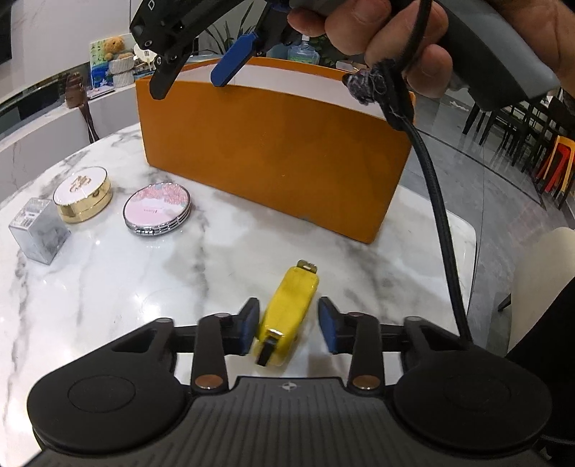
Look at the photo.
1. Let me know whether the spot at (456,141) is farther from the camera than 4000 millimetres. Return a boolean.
false
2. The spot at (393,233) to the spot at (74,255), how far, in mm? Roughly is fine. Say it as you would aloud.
three hundred thirteen millimetres
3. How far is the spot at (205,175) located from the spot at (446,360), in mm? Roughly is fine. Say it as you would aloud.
two hundred seventy millimetres
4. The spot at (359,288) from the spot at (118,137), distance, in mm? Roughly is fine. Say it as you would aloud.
four hundred thirty-four millimetres
